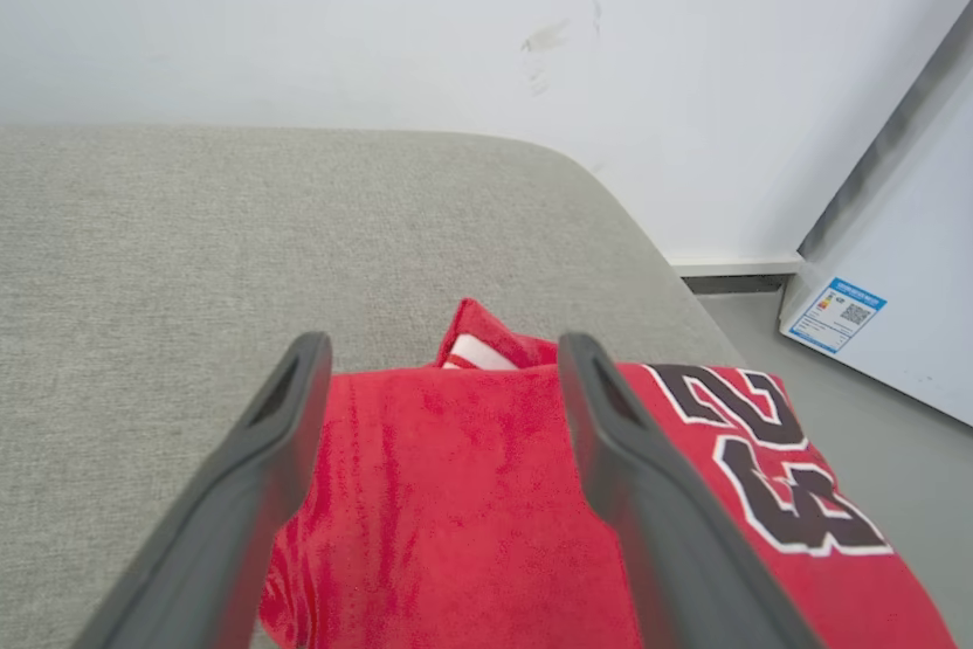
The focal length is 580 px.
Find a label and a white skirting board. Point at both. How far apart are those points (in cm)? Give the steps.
Label: pixel (837, 316), depth ≈ 76.9 cm
White skirting board: pixel (731, 264), depth ≈ 83.0 cm
Difference in the image plane ≈ 13.9 cm
Depth difference = 83.0 − 76.9 = 6.1 cm
Straight-line distance = √(difference in the image plane² + depth difference²) = √(13.9² + 6.1²) = 15.2 cm
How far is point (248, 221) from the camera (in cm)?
30.6
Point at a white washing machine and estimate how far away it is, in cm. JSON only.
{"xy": [954, 288], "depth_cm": 66.6}
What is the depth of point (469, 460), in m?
0.175
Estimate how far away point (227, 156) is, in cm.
36.0
